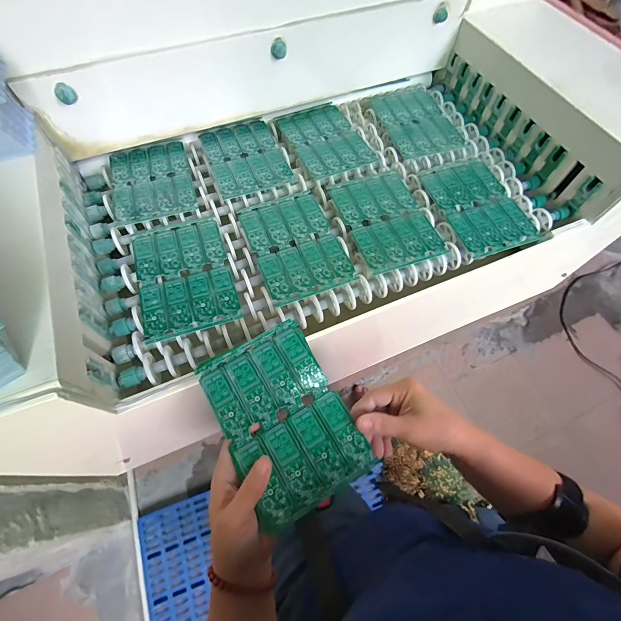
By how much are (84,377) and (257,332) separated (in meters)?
0.185

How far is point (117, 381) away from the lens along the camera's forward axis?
1.310 ft

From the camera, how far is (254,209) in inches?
19.75

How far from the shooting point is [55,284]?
345 millimetres

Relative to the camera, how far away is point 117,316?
0.453m

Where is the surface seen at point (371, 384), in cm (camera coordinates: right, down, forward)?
(24.8, 30.1, 137.3)

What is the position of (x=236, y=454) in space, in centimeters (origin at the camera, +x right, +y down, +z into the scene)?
(-7.3, 14.1, 32.9)

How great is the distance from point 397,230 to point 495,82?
0.357m

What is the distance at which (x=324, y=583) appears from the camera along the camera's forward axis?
0.382 meters

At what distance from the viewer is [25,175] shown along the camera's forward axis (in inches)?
15.65

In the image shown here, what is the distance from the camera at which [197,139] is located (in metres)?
0.580

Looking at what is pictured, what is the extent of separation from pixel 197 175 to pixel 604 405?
1.702 metres

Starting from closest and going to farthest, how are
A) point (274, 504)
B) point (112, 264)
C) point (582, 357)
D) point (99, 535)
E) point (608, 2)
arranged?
point (274, 504) < point (112, 264) < point (99, 535) < point (582, 357) < point (608, 2)

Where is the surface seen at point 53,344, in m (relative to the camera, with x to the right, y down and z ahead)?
(-0.233, 0.030, 0.303)

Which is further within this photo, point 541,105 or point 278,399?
point 541,105

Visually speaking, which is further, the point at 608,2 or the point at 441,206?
the point at 608,2

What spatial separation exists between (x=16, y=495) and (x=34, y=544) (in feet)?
0.374

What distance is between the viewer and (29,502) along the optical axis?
77.8cm

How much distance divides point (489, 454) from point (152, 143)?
0.657 m

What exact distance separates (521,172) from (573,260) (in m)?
0.272

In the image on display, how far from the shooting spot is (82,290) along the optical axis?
15.79 inches

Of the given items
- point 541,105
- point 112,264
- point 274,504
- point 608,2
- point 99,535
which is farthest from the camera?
point 608,2

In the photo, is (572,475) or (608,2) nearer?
(572,475)
